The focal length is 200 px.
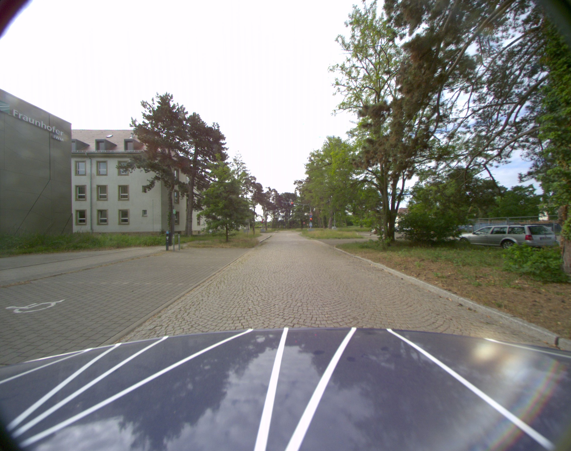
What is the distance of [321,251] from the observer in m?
13.8

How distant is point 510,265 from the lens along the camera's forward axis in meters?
4.78

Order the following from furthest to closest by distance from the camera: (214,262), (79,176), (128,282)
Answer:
1. (79,176)
2. (214,262)
3. (128,282)

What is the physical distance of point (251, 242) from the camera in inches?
676

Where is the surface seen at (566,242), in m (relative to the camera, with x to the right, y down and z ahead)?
(5.49, 0.28, 3.94)

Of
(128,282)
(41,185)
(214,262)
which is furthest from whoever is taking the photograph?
(41,185)

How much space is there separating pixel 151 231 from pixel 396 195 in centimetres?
3054

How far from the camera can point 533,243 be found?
9977mm

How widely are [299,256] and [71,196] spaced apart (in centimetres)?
1957

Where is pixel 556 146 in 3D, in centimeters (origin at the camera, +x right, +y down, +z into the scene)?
(497, -149, 370)

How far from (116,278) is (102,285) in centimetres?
85

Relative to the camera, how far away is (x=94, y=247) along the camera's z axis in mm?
13627

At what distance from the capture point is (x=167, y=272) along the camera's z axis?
781cm

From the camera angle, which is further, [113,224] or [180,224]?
[180,224]

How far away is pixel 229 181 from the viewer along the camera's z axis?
66.2ft

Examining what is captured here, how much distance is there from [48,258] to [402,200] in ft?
71.9

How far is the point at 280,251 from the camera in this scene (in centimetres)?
1376

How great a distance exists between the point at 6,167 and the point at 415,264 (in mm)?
23430

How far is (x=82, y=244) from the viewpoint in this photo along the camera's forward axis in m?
13.1

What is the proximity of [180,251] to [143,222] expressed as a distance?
63.0 feet

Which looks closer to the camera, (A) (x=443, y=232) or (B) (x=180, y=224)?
(A) (x=443, y=232)

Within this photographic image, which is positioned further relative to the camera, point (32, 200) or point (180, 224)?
point (180, 224)

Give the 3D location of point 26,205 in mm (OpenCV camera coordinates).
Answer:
(-17637, -1488, 13572)
